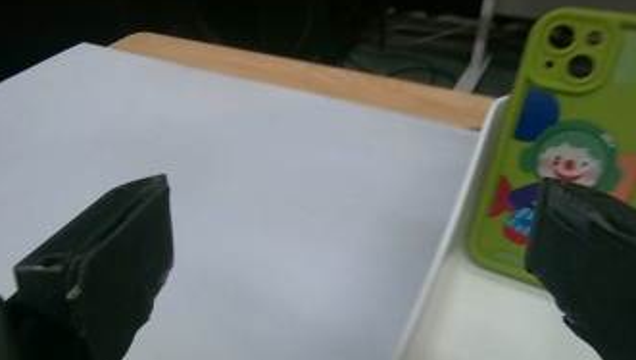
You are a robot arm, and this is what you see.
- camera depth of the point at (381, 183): 0.335 m
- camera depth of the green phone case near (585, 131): 0.224 m
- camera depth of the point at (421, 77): 1.705 m
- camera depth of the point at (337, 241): 0.293 m
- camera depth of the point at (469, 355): 0.225 m
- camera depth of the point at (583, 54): 0.217 m
